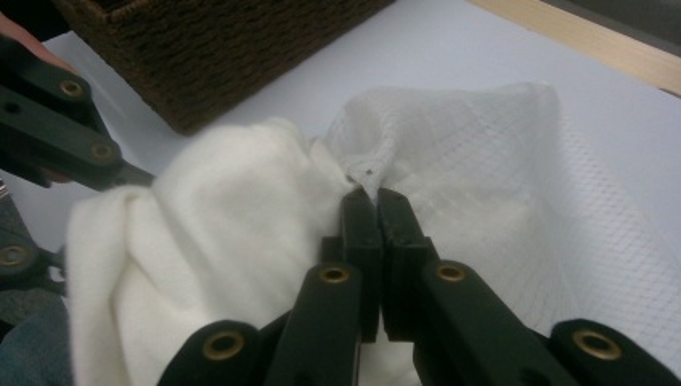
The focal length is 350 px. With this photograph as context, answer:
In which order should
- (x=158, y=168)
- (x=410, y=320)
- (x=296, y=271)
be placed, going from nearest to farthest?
(x=410, y=320), (x=296, y=271), (x=158, y=168)

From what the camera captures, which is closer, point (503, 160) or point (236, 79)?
point (503, 160)

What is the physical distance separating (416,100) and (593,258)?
0.527 ft

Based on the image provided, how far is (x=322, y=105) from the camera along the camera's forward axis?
0.330 m

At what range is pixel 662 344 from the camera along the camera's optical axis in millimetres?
202

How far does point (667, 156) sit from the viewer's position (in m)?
0.283

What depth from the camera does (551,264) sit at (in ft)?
0.697

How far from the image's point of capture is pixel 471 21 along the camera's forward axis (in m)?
0.383

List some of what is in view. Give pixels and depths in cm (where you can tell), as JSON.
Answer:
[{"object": "basket", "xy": [225, 49], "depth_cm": 28.8}, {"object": "cloth", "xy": [217, 217], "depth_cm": 10.4}, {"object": "mesh bag", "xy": [500, 161]}]

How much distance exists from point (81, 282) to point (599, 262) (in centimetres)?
27.5

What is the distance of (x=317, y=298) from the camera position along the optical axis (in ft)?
0.208

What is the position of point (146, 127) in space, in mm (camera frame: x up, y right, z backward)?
(61, -181, -325)

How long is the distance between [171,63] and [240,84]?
6.7cm

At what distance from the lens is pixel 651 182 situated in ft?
0.892

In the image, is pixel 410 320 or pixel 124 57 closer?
pixel 410 320

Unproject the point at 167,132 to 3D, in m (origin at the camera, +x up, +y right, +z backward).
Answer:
(0.055, -0.159, -0.321)

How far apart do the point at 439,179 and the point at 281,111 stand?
189 millimetres

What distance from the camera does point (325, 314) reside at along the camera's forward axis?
5.9 cm
